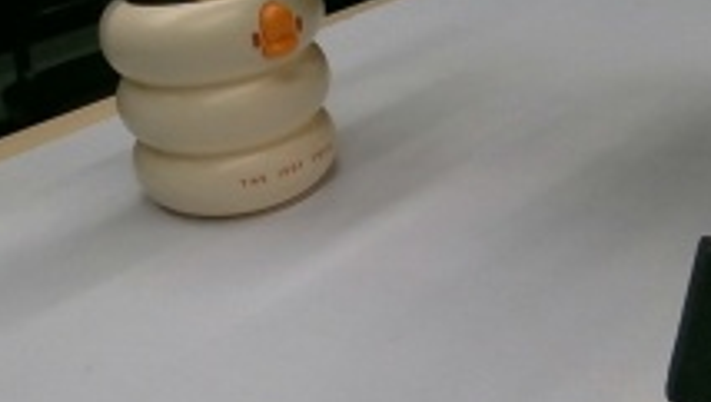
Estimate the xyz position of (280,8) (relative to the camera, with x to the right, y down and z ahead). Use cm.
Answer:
(-3.2, -7.8, 29.9)

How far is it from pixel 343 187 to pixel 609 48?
25.2cm

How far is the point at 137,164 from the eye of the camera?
33.8 centimetres

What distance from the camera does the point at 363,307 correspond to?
0.881ft

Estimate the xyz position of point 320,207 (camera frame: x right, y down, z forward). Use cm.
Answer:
(-1.7, 0.4, 33.9)

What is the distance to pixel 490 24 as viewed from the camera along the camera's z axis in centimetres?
59.0

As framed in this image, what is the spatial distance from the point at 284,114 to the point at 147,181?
0.074 metres

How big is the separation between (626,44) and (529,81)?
9.4cm

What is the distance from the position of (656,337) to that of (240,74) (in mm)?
184

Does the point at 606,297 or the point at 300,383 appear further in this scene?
the point at 606,297

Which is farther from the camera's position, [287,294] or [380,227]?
[380,227]

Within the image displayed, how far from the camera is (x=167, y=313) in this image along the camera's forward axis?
271 mm

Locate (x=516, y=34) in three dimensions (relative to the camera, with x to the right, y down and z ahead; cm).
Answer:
(11.6, -12.1, 55.9)

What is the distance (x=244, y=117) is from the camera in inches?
12.13

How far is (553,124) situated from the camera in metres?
0.403

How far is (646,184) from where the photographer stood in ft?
1.110

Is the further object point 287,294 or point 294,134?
point 294,134

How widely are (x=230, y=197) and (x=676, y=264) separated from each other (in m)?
0.181

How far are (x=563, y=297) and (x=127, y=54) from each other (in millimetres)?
197

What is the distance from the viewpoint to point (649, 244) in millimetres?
295

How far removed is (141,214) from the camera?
34.7cm

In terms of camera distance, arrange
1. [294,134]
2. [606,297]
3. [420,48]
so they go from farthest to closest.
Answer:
[420,48] → [294,134] → [606,297]

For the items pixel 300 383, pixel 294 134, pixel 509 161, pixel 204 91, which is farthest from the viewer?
pixel 509 161
